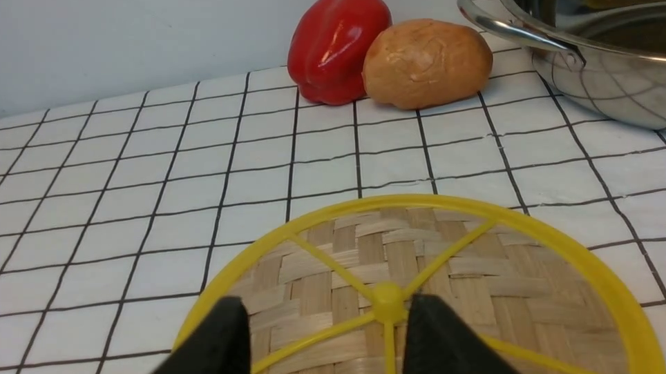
Q1. What's the distance to the flat woven-bamboo lid at 491,288 from the camera position?
A) 5 centimeters
B) 31 centimeters
C) 9 centimeters
D) 16 centimeters
A1. B

Q2. Which sits further from the lens, pixel 445,53 or the shiny steel pot at 629,87?
A) pixel 445,53
B) the shiny steel pot at 629,87
A2. A

Q3. Pick the farther one: pixel 169,346 or pixel 111,179.
A) pixel 111,179
B) pixel 169,346
A3. A

Q4. From the camera's point of view, which is nearer: pixel 356,351 or pixel 325,99?
A) pixel 356,351
B) pixel 325,99
A4. A

Q5. how far away is pixel 320,41 from the camera in this shot
A) 104 centimeters
B) 227 centimeters
C) 494 centimeters
D) 48 centimeters
A5. D

